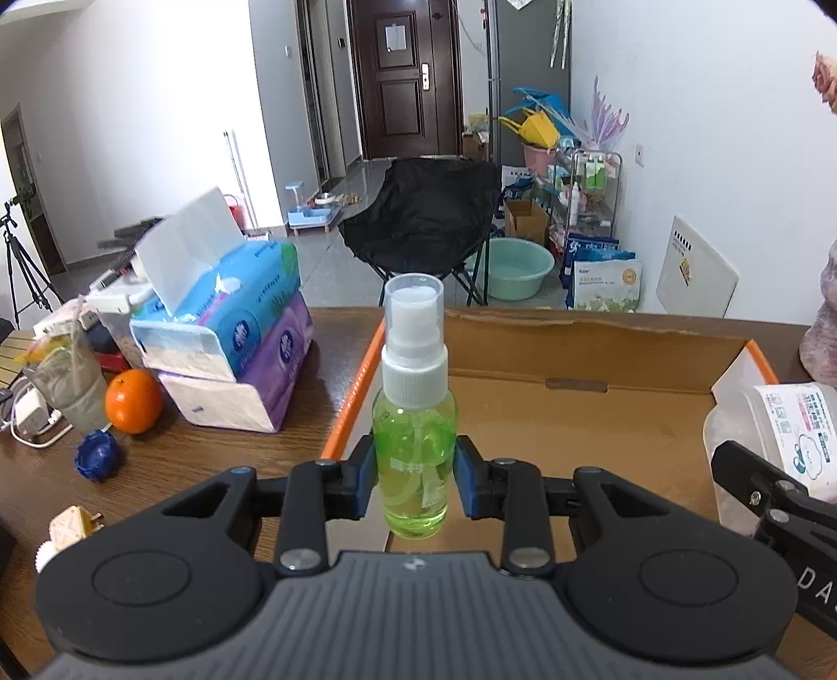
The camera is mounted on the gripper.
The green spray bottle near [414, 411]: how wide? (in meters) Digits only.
0.028
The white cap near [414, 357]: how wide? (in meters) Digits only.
0.016
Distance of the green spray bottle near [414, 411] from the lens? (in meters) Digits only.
0.121
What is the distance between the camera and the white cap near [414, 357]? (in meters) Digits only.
0.112
